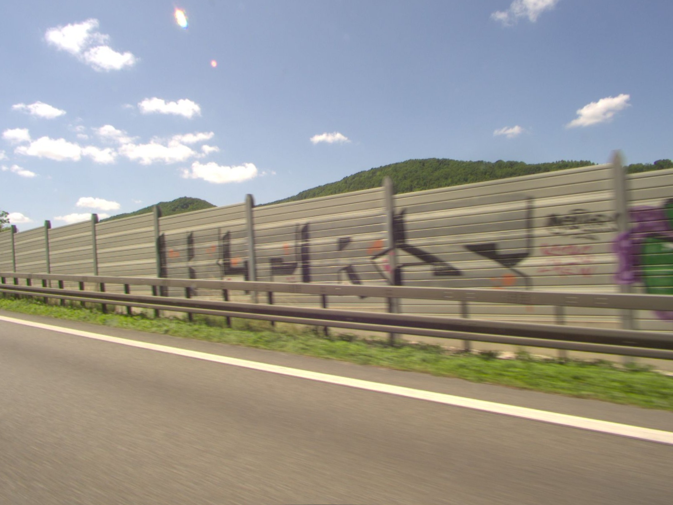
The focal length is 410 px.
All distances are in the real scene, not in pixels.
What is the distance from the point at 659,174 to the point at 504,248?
2.47 meters

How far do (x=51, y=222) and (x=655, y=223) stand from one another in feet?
67.1

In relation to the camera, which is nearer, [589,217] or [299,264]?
[589,217]

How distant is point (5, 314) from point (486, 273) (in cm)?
1354

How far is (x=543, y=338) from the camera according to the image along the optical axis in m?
5.78

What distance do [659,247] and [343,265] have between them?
18.6 ft

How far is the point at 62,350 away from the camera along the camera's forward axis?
7213mm

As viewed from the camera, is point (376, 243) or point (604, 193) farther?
point (376, 243)

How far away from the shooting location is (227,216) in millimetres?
11403

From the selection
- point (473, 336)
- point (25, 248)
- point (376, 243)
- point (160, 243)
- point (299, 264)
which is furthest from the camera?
point (25, 248)

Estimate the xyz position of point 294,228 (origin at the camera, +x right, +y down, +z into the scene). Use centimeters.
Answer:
(-106, -57, 1024)

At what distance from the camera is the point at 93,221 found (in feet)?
49.9

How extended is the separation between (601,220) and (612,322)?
5.29ft

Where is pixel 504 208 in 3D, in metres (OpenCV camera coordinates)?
(3.08, -0.78, 7.77)

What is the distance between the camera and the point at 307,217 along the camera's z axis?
10.0 metres

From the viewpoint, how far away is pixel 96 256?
15137 mm

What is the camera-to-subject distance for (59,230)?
55.3ft

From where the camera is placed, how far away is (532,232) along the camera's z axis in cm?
751

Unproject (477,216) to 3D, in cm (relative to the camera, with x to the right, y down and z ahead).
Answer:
(268, -65, 802)

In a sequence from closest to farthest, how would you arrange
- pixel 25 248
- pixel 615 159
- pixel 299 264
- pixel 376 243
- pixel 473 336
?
1. pixel 473 336
2. pixel 615 159
3. pixel 376 243
4. pixel 299 264
5. pixel 25 248

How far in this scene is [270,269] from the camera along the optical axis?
10.7 m

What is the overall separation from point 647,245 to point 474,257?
2618mm

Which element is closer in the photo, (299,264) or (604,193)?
(604,193)
